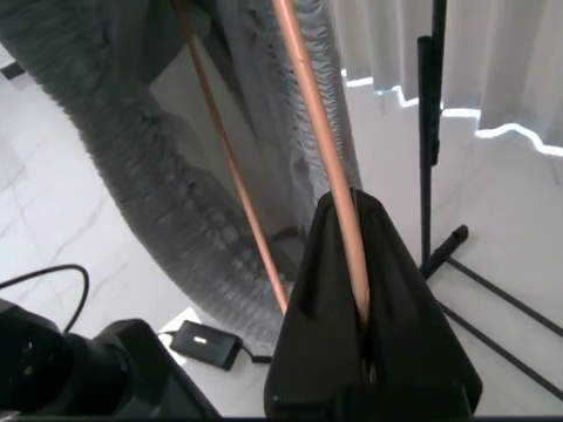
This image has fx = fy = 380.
Query: How far apart are the spot at pixel (104, 197) and the spot at pixel (526, 211) in real space, point to point? Roughly is fine.
Result: Approximately 168 centimeters.
Query: hey which is further back, the spot at pixel (509, 143) or the spot at pixel (104, 197)
Result: I think the spot at pixel (104, 197).
Query: Which would the camera see as farther away: the spot at pixel (526, 211) or the spot at pixel (128, 260)?
Result: The spot at pixel (128, 260) is further away.
